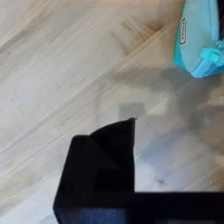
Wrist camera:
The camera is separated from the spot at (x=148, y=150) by 367 mm.
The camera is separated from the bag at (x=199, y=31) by 266 mm.
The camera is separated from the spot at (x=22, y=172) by 414 mm.
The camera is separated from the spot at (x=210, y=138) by 347 mm.
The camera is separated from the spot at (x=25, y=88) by 401 mm.
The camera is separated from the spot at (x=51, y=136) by 398 mm.
